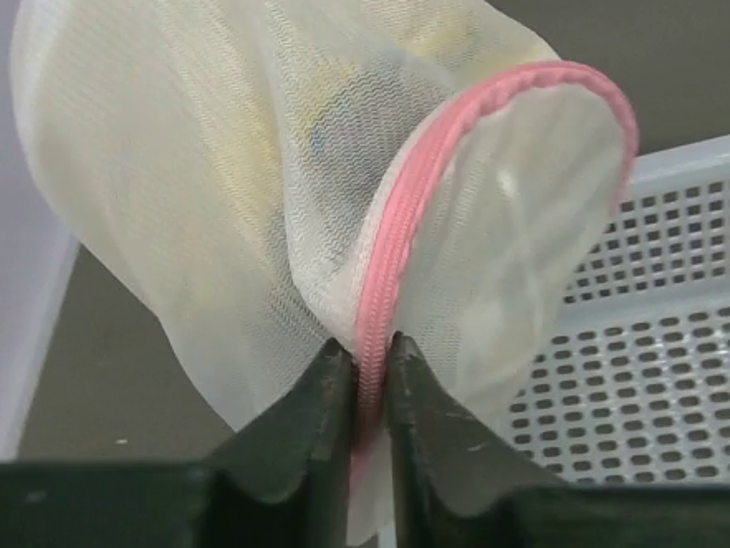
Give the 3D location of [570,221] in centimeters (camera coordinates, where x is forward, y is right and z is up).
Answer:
(17.3, 5.5, 1.4)

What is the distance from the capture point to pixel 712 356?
0.363 meters

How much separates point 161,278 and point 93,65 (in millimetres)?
59

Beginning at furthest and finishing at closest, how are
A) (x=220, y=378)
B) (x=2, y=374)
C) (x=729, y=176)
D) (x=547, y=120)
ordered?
1. (x=2, y=374)
2. (x=729, y=176)
3. (x=220, y=378)
4. (x=547, y=120)

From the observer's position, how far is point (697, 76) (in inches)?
17.09

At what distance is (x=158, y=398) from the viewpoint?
0.523 m

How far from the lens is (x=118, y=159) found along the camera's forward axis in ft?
0.568

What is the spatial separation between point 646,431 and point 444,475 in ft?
1.094

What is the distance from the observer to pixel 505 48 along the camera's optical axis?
18.1cm

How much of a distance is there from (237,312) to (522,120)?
3.41 inches

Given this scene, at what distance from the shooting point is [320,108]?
15.2cm

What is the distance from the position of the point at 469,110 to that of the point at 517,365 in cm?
7.5

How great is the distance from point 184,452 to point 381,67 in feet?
1.344

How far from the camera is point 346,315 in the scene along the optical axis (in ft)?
0.418

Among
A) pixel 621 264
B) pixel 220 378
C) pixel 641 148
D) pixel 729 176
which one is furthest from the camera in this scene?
pixel 641 148

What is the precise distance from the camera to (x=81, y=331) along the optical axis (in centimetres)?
58.7

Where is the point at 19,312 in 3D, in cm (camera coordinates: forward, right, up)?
(60.7, -32.7, -3.6)

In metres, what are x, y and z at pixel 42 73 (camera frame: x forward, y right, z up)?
(0.170, -0.086, 0.053)

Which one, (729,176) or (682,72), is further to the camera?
(682,72)

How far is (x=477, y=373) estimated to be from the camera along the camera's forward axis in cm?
16.6

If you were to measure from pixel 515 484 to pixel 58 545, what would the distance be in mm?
52

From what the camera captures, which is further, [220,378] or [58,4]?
[220,378]
